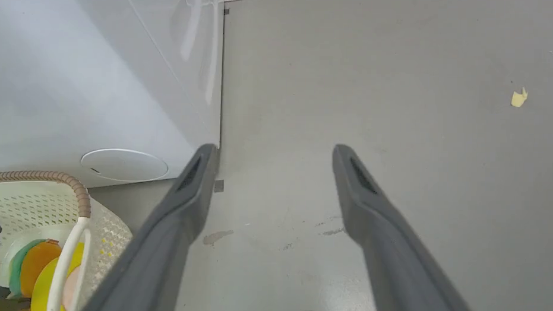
Q1. From this vantage point, how far off is the yellow scrap (inches)? Return JSON.
A1. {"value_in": 20.1}

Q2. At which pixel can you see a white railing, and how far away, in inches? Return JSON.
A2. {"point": null, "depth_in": null}

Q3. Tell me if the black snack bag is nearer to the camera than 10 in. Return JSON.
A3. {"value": null}

Q4. Give an estimate of the distance between the surface at (92,66) and the surface at (523,217). Give it in inches. Return JSON.
A4. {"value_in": 22.4}

Q5. Check whether the surface at (228,59) lies at a greater depth than the surface at (254,298). Return JSON.
A5. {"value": true}

